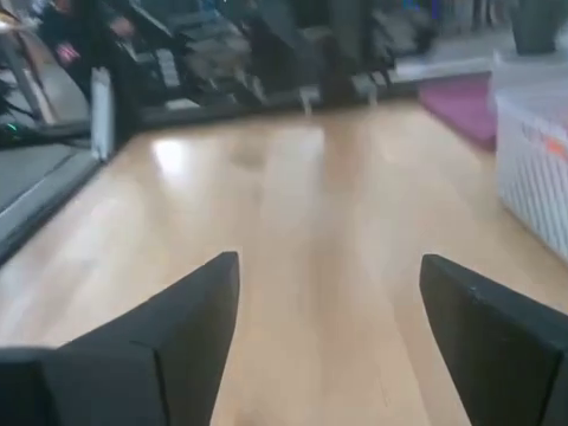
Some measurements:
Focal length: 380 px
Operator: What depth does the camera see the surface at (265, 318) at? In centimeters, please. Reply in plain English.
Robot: The distance between the lens and the surface at (265, 318) is 25.9 cm.
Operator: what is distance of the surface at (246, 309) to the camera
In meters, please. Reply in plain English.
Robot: The distance between the lens and the surface at (246, 309) is 0.268 m.
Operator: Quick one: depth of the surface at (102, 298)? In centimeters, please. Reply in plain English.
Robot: The distance from the camera to the surface at (102, 298) is 29.8 cm.
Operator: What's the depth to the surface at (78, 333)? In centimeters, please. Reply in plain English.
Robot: The surface at (78, 333) sits 27.1 cm from the camera.
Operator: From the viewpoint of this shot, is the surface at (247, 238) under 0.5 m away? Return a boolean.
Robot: true
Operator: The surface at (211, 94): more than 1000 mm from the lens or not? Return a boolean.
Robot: false
